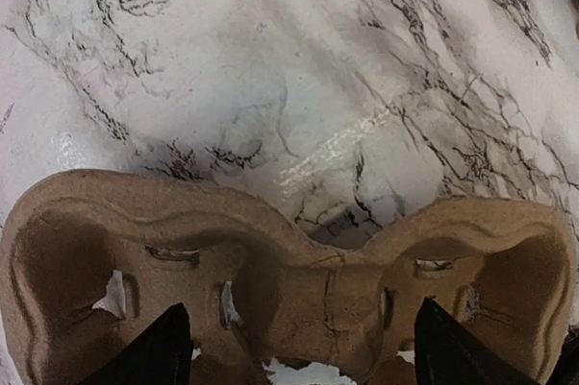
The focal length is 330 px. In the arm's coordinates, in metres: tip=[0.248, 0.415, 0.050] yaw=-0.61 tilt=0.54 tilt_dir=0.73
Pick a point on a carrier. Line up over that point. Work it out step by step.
Carrier: pixel (317, 266)
Spot straight below the gripper: (303, 324)
Offset right in the image ≈ 0.004 m
Offset up in the image ≈ 0.021 m
Image right, in the arm's axes = (cos(yaw), sin(yaw)) = (cos(-0.61), sin(-0.61)) = (0.820, -0.573)
Image up, in the arm's axes = (-sin(yaw), cos(yaw)) = (0.573, 0.820)
Move = offset right × image right + offset up × image up = 0.004 × (0.820, -0.573) + 0.021 × (0.573, 0.820) = (0.015, 0.015) m
Target = tip + move = (0.248, 0.415) + (0.015, 0.015) = (0.263, 0.430) m
Distance to move = √(0.015² + 0.015²) = 0.021 m
Already lined up (within 0.02 m)? 0.021 ≥ 0.02, so no
